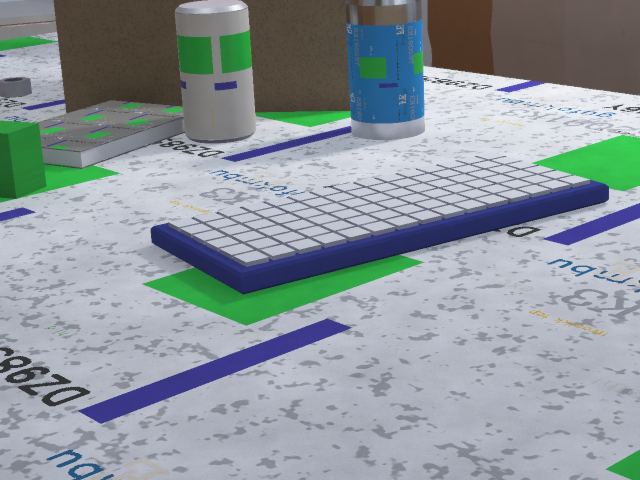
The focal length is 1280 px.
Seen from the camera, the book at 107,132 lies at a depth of 115 centimeters.
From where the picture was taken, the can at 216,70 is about 114 centimeters away.
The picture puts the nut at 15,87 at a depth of 142 centimeters.
